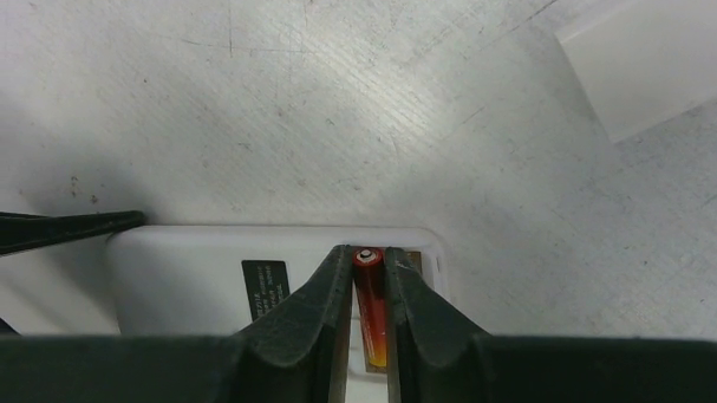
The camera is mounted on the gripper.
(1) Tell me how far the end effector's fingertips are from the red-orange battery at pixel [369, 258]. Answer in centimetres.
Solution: Approx. 1 cm
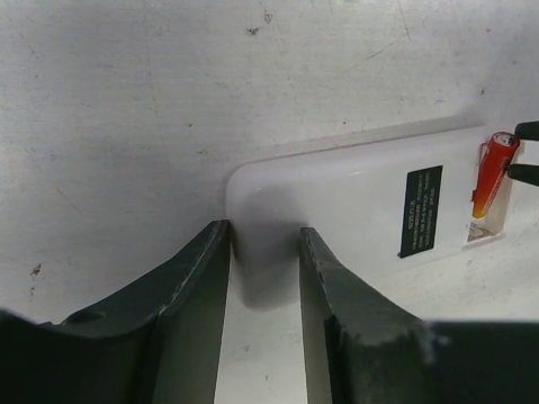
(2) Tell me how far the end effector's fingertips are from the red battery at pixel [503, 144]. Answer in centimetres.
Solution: Approx. 10 cm
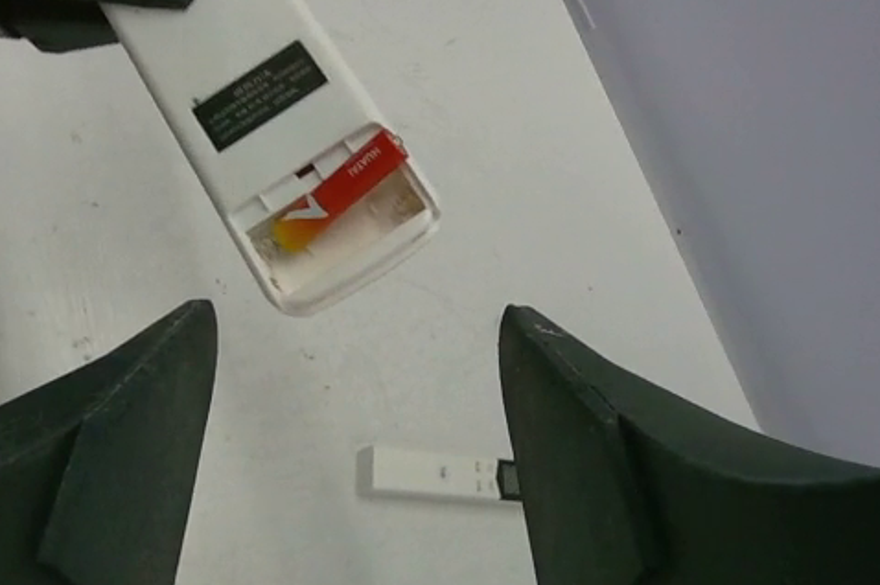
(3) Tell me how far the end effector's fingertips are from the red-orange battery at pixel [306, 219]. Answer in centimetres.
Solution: Approx. 6 cm
